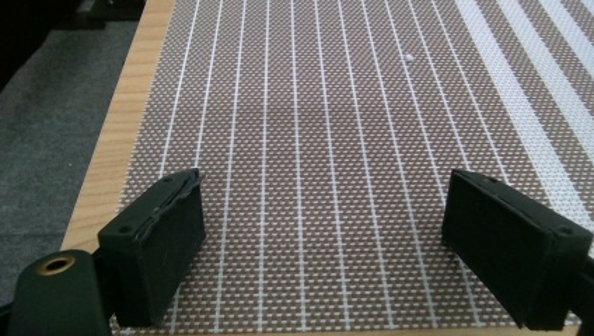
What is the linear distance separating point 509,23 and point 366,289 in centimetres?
15.3

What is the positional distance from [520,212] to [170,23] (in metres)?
0.166

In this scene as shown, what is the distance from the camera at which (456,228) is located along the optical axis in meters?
0.084

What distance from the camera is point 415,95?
129 millimetres

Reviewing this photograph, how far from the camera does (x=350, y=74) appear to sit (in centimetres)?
13.5

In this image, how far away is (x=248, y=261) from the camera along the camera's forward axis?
96 mm

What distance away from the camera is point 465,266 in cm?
9.5

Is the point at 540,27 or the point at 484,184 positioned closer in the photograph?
the point at 484,184

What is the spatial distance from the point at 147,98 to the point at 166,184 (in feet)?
0.220

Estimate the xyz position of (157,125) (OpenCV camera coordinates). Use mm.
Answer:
(-56, -17, 122)

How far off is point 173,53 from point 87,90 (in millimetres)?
1055

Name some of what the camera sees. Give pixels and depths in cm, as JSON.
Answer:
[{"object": "woven mat", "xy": [314, 140], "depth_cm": 11.8}]

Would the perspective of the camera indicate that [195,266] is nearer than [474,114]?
Yes

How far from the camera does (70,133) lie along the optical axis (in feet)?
2.924

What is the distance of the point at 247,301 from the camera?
90 mm

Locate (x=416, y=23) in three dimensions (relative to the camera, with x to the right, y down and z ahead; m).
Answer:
(0.060, -0.074, 0.153)

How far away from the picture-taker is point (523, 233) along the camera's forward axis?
0.062 meters

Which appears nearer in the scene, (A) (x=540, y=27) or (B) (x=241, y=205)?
(B) (x=241, y=205)
